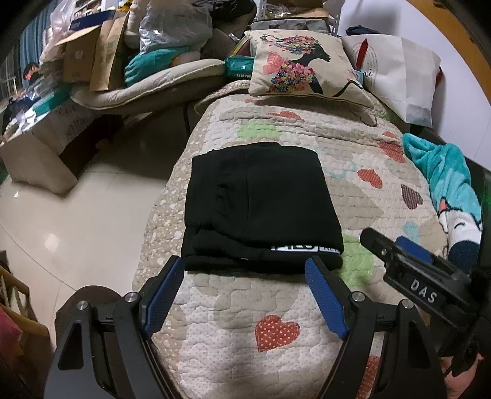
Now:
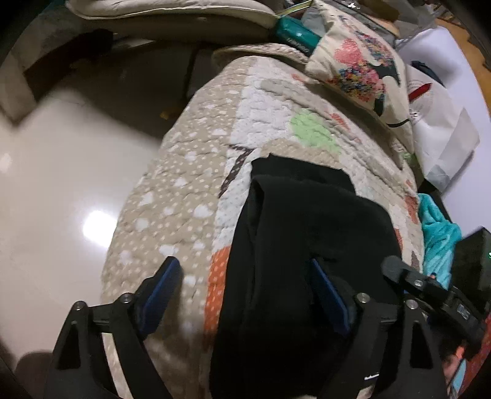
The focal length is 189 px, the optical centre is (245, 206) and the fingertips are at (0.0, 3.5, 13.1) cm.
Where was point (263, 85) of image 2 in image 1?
[221, 118]
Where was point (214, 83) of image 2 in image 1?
[195, 128]
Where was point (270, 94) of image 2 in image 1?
[225, 121]
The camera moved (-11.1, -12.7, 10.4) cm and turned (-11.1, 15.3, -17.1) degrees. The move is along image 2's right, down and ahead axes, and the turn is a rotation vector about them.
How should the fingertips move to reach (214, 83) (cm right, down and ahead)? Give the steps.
In image 1: (195, 128)
Lens distortion: large, but it mostly cancels out here
Corrected for the turn = (195, 128) rotated by (11.1, -15.3, 17.1) degrees = (165, 46)
Shift in x = 165 - 214 = -49 px
Pixels from centre = 165 - 245 = -80 px
Depth = (focal length * move right - pixels from centre * move ahead) / shift = (189 * (-11.1) - (-80) * 10.4) / (-49) = (-2097.9 - (-832)) / (-49) = -1265.9 / (-49) = 25.8 cm
Right of the camera ≈ -5.0 cm
Down from the camera ≈ -19.9 cm
Offset = (right, down, depth) - fingertips = (-5.0, -19.9, 25.8) - (0.0, 3.5, 13.1) = (-5.0, -23.4, 12.7) cm
If I closed now, would that point be between the fingertips? no
